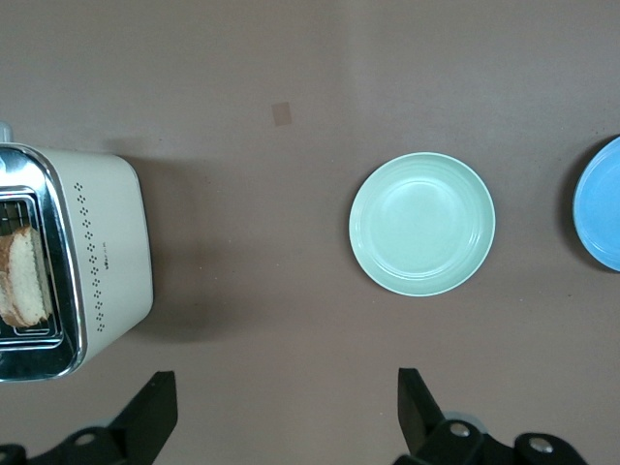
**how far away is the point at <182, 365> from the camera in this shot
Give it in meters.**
0.586 m

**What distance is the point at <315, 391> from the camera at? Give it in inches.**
23.1 in

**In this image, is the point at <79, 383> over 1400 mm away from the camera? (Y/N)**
N

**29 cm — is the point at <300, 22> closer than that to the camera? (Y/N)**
N

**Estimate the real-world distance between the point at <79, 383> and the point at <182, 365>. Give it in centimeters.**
17.3 cm

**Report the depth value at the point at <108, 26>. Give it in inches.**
20.0 in

